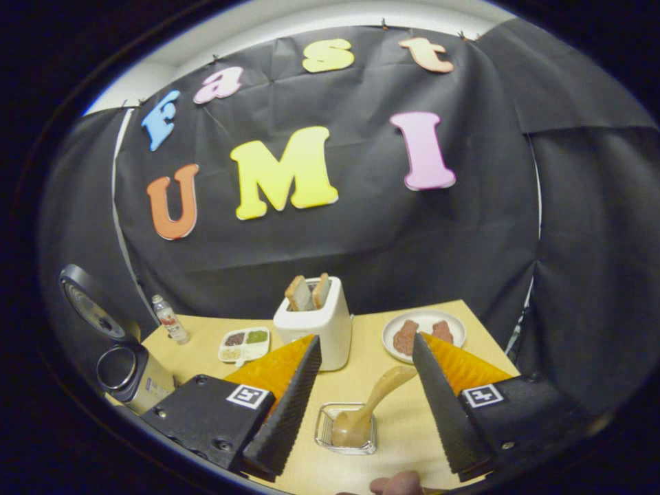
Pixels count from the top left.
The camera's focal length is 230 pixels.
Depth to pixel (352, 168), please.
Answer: The depth is 0.646 m.
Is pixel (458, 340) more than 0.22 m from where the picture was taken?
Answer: Yes
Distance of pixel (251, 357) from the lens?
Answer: Estimated at 0.481 m.
